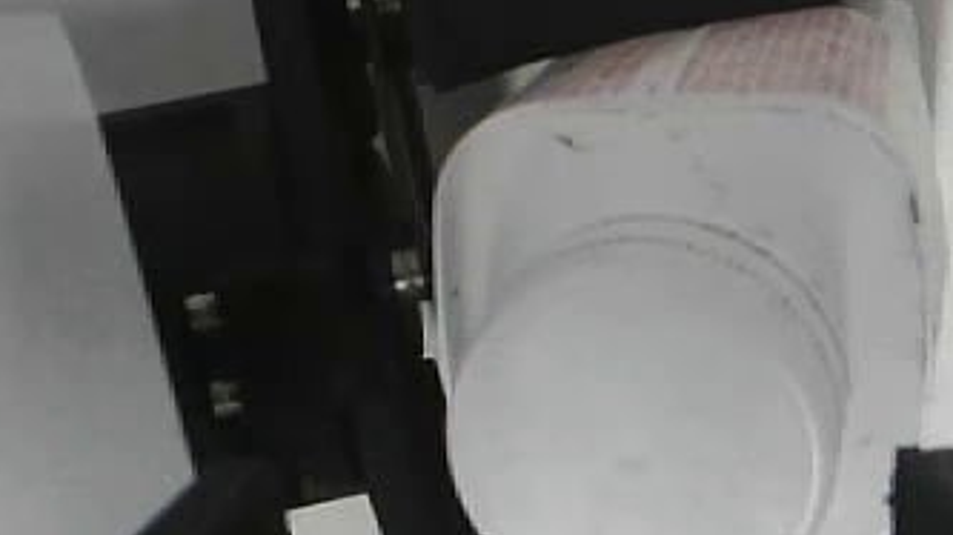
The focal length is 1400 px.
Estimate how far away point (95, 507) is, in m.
0.13
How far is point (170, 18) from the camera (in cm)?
26.5
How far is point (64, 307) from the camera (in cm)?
12.6
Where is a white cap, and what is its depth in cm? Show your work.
Pixel: (648, 384)
Edge pixels: (479, 334), (824, 507)
Apparent size = sqrt((824 - 479)^2 + (507 - 334)^2) = 386 px
Real size ≈ 3.6 cm
Depth = focal length * real size / apparent size = 1400 * 3.6 / 386 = 13.1 cm
